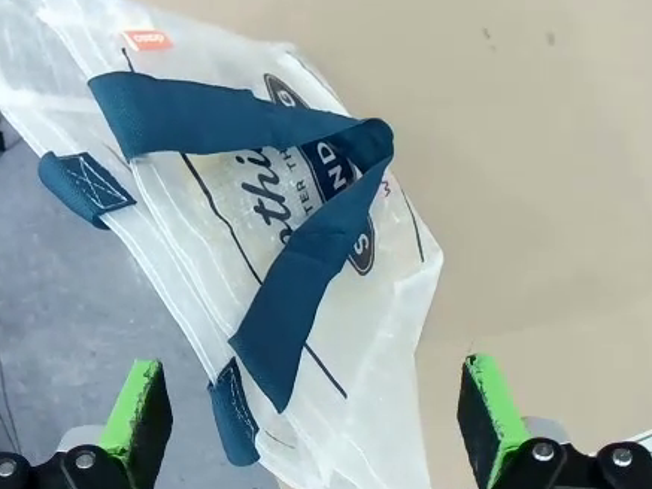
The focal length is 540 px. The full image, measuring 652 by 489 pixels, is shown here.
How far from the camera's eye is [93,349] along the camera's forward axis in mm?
1533

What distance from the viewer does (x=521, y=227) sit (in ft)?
1.52

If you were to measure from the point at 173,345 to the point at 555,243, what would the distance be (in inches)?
48.60

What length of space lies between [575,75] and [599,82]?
0.02m

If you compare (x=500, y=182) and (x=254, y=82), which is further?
(x=500, y=182)

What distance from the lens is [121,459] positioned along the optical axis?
3.81 inches

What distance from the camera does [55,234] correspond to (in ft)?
4.91

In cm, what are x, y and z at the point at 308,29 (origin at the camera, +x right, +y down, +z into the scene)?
(-1.6, -19.4, 45.9)

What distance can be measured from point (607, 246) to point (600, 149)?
0.09m

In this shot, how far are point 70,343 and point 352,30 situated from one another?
1462 millimetres

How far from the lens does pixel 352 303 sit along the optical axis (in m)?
0.34

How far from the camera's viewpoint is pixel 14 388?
5.354ft

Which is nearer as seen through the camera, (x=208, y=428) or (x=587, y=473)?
(x=587, y=473)

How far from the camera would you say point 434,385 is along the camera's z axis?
500 millimetres

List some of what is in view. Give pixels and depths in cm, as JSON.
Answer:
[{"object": "bag", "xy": [282, 218], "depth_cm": 29.5}]

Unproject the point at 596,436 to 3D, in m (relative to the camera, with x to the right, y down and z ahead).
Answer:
(0.280, 0.200, 0.488)

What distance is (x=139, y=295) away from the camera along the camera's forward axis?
4.823ft

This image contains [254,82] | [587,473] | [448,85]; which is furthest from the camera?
[448,85]
